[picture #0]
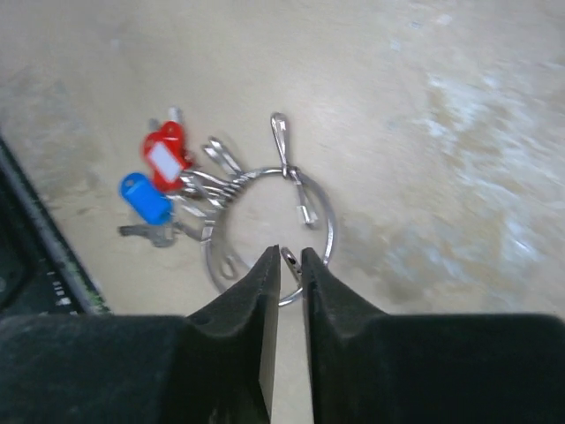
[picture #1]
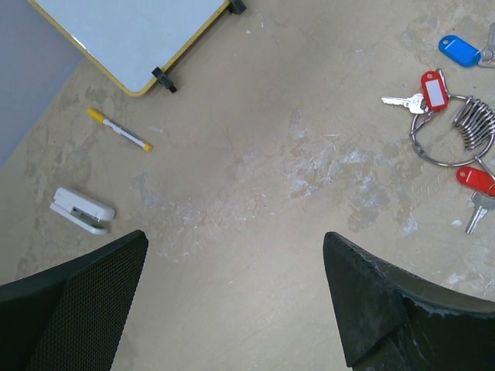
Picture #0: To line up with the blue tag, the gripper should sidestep left.
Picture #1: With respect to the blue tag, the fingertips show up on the left side of the frame.
